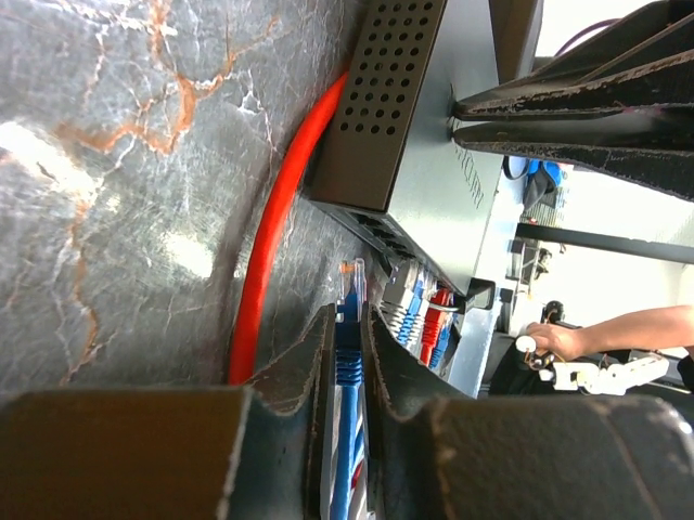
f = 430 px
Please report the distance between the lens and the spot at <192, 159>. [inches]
Approximately 3.5 in.
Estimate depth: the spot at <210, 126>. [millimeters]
It's roughly 93 mm from the lens.
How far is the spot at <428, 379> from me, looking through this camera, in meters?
Its depth is about 0.083 m.
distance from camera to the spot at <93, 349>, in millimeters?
I'd say 77 mm.
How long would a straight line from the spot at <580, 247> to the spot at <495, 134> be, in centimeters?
Best guess: 483.2 cm.
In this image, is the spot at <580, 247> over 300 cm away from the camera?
yes
